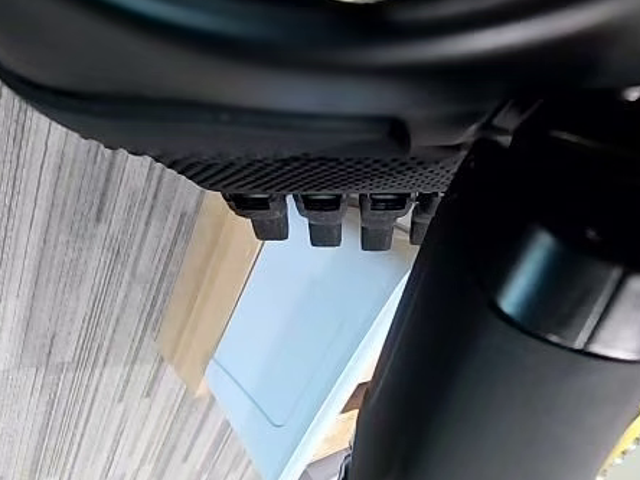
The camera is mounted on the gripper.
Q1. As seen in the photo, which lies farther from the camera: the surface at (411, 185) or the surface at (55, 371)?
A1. The surface at (55, 371).

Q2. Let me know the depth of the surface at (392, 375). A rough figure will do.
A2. Roughly 0.06 metres.

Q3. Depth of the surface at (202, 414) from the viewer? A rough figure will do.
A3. Roughly 1.21 metres.

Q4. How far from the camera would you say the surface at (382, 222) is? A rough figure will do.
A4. Roughly 0.15 metres.

